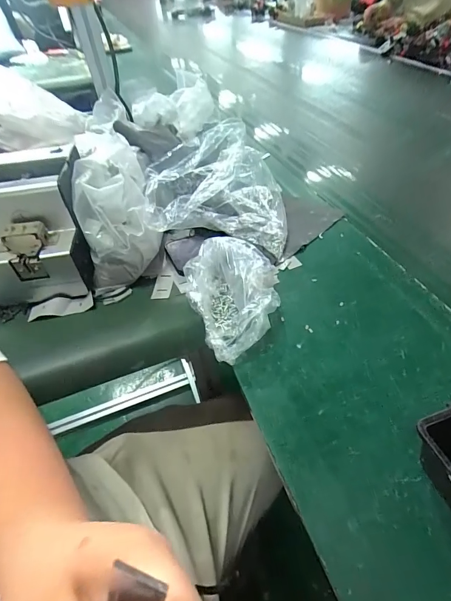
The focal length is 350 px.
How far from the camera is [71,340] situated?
463 mm

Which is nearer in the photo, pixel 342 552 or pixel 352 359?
pixel 342 552

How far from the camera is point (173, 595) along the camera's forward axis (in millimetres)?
161

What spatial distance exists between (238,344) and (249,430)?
0.646 feet

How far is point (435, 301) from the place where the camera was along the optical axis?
455 mm

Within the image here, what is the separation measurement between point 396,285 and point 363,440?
231 millimetres

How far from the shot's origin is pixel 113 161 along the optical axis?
492mm

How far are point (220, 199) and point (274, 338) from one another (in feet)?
0.81

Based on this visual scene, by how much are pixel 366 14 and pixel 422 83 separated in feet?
1.99

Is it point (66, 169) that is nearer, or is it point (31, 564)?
point (31, 564)

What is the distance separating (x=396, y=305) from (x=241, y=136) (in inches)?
12.70

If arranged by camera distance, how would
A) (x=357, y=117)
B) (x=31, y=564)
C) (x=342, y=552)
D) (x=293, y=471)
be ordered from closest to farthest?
1. (x=31, y=564)
2. (x=342, y=552)
3. (x=293, y=471)
4. (x=357, y=117)

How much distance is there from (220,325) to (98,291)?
18.3 cm

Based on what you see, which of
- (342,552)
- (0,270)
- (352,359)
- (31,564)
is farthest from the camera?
(0,270)

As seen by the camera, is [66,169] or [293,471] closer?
[293,471]

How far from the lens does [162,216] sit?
0.49m

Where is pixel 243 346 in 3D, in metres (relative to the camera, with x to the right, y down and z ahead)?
(0.021, 0.053, 0.409)

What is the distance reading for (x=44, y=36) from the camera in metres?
1.81

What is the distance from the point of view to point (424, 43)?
1.23 metres

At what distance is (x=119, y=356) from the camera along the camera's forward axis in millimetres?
444

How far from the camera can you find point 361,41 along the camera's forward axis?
63.74 inches

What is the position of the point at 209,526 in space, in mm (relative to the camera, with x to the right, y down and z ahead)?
(-20, 283, 445)

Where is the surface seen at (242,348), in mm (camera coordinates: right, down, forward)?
(20, 55, 409)
